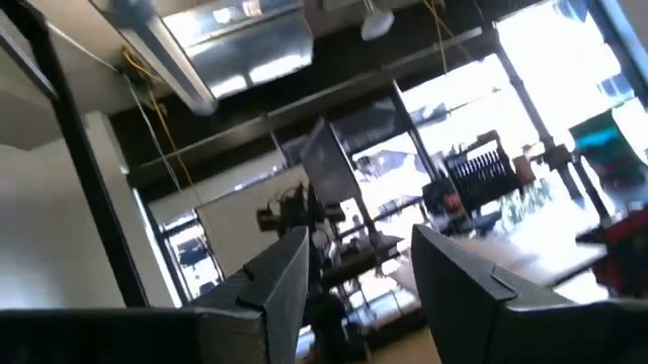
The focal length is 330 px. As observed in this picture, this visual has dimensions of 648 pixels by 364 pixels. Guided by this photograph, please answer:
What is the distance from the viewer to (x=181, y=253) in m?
3.128

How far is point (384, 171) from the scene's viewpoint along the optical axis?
3.253m

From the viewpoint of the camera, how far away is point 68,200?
2641 millimetres

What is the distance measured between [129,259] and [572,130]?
3823 millimetres

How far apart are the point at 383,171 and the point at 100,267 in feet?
8.496

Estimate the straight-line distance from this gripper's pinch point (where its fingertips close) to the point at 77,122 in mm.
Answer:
832

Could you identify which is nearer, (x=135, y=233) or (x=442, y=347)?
(x=442, y=347)

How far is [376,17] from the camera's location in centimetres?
302.6

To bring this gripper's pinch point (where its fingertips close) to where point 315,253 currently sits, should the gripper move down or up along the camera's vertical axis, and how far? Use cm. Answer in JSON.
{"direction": "down", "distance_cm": 13.7}

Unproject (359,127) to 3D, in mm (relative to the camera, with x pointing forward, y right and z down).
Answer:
(3275, 298, -544)

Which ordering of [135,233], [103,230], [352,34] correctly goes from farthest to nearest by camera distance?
[352,34] → [135,233] → [103,230]

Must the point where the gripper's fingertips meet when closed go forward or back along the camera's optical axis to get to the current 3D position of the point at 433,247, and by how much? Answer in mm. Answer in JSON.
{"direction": "back", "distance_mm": 23}

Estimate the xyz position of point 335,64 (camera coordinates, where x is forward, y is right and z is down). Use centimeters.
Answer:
(320.1, 5.6, -115.5)

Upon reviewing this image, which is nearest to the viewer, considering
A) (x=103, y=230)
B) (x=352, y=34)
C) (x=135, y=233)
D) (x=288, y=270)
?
(x=288, y=270)

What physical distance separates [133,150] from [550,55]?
424.0cm

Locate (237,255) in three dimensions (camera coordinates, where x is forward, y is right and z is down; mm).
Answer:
(2982, -840, 662)

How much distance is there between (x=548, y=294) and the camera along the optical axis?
6.4 centimetres

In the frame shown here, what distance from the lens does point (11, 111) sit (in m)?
2.240

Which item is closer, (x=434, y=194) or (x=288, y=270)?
(x=288, y=270)

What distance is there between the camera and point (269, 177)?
10.106 ft

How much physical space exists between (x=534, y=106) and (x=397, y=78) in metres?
1.412

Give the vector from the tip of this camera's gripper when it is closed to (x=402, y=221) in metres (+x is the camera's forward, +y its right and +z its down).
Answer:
(3.068, 0.689, 0.362)

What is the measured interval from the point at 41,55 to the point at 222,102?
2491 mm

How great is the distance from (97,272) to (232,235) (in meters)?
1.070

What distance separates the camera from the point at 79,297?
2.368 m

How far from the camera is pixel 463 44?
10.903 ft

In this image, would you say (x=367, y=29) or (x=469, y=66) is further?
(x=469, y=66)
